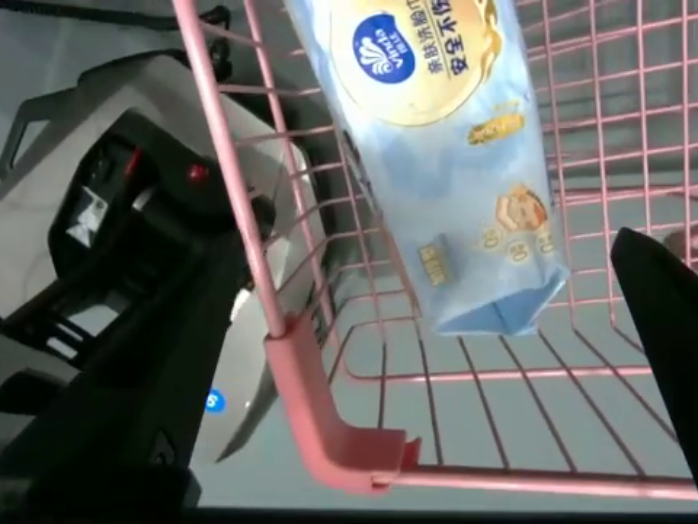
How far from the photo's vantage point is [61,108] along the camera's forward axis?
2.442 ft

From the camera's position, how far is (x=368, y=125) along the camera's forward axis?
18.0 cm

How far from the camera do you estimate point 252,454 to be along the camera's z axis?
1.068 meters

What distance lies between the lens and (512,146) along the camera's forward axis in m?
0.177

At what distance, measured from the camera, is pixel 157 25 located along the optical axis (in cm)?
89.4

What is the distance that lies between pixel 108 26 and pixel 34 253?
44.3cm

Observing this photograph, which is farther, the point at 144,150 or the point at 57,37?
the point at 57,37

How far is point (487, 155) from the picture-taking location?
17.9cm

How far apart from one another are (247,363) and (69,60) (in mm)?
690

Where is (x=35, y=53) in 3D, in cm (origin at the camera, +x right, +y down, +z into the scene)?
(-60.9, -40.8, 98.5)

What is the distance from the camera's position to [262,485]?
1067 mm

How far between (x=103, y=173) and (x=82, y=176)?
0.033m

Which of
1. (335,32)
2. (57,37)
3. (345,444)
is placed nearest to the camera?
(335,32)

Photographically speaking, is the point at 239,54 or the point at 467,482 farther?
the point at 239,54

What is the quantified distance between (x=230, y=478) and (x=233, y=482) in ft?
0.038

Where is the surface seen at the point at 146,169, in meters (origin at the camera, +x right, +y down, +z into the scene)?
(-0.314, -0.143, 0.772)

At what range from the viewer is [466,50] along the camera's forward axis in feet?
0.556

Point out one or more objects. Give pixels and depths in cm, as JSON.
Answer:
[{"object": "pale blue soft pack", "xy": [435, 146], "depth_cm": 18.0}]
